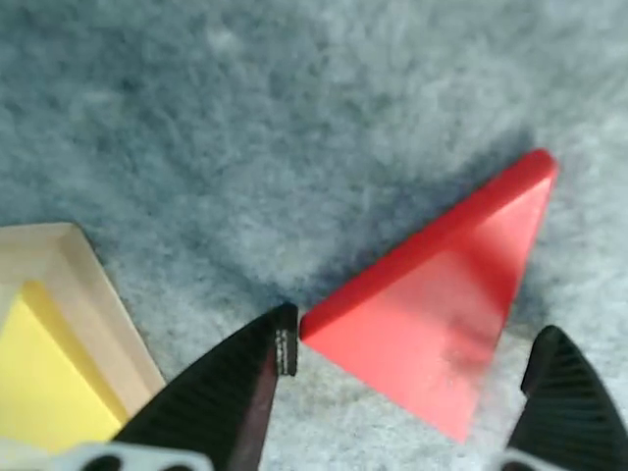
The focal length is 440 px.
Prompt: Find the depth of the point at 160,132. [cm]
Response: 8.7cm.

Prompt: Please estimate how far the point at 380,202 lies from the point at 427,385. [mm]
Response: 56mm.

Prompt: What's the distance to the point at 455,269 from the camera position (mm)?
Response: 94mm.

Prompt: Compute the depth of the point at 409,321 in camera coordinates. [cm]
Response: 10.4cm.

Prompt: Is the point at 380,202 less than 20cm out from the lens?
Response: Yes.

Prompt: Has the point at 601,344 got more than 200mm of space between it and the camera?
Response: No.

